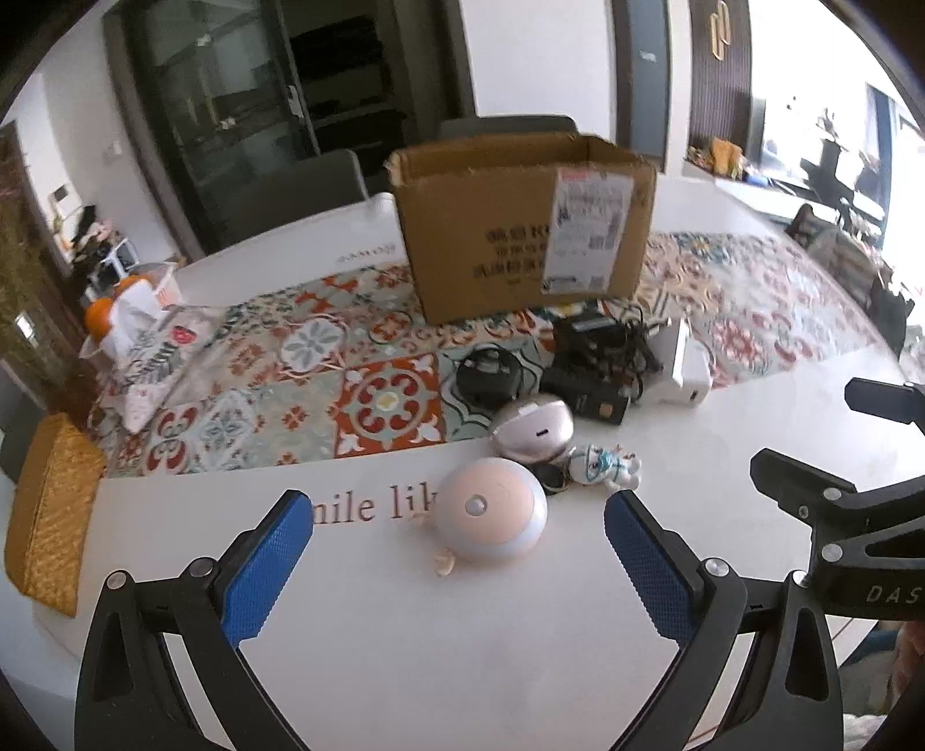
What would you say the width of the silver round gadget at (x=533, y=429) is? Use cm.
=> Roughly 6.1 centimeters
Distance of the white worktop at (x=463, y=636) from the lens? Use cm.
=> Roughly 18.4 centimeters
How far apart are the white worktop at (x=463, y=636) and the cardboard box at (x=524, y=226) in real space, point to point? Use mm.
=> Roughly 311 millimeters
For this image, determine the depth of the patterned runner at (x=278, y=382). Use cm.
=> Roughly 34.1 centimeters
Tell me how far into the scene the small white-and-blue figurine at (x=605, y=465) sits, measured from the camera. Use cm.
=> Roughly 21.6 centimeters
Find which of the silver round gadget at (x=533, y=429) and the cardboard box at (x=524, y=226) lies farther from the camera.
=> The cardboard box
